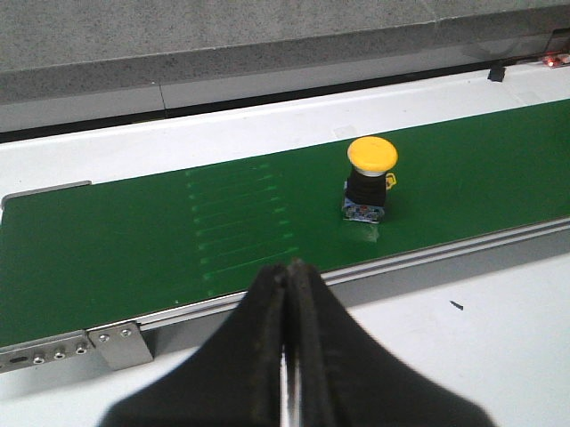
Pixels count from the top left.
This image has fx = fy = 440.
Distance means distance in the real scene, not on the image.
Question: How far would I have to move to get from the spot at pixel [517, 361] to the spot at pixel [179, 250] in a straight line? Tell me briefly.
Answer: Estimated: 30.2 cm.

Question: distance camera the spot at pixel [220, 296]
Tell me briefly.
Answer: Depth: 33.7 cm.

Question: how much behind the spot at pixel [517, 361] is the spot at pixel [171, 97]
Tell me briefly.
Answer: Something like 20.0 cm.

Question: Is the spot at pixel [246, 220] in excess of 20 cm from the lens?
Answer: yes

Question: The spot at pixel [141, 268] is less than 20 cm from camera, true?
Answer: no

Question: From this vantage point, how far off is the spot at pixel [310, 379]? Tell me briefly.
Answer: Roughly 6.5 cm from the viewpoint.

Question: I need to know if the spot at pixel [179, 250] is closer than 17 cm to the camera.
Answer: no

